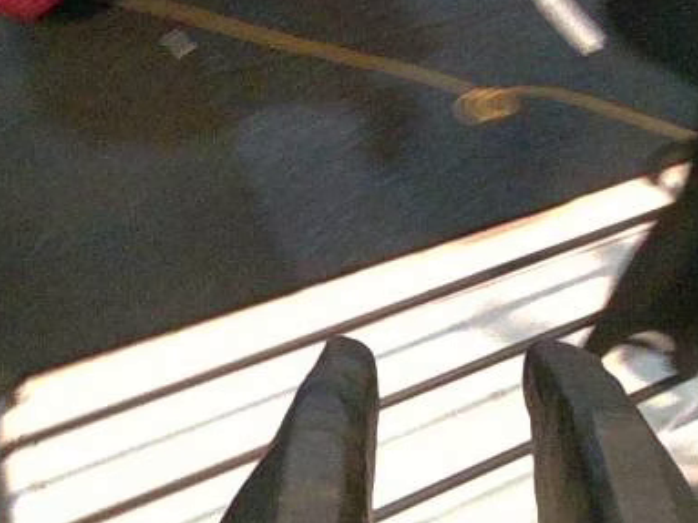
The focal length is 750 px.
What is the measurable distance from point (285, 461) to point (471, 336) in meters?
0.834

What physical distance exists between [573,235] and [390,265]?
0.858 ft

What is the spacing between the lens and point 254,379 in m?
0.853

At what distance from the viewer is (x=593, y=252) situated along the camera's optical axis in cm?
97.0

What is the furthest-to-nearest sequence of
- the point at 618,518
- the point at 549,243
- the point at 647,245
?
the point at 549,243 → the point at 647,245 → the point at 618,518

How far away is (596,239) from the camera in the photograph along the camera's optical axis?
3.226 feet

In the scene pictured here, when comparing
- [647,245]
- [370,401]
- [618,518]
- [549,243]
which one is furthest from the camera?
[549,243]

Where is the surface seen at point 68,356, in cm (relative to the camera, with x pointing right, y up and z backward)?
(-32.3, -10.9, -85.8)

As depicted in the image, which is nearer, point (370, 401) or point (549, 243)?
point (370, 401)

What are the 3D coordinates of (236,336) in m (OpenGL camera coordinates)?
(-0.135, -0.089, -0.879)

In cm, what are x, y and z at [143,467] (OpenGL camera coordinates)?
(-22.2, -22.2, -79.6)

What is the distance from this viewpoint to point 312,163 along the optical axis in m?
1.020

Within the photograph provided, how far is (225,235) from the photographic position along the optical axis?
950mm

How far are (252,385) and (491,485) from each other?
29.2cm

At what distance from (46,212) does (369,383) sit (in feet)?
3.122

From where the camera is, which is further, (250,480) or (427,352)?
(427,352)

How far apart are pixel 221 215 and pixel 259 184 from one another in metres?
0.070

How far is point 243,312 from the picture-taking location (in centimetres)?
89.7

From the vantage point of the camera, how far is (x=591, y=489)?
0.070 metres

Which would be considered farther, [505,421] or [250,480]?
[505,421]

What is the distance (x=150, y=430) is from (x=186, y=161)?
14.83 inches

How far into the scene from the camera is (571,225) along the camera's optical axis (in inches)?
39.55

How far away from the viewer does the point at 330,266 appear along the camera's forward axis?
93.2 cm
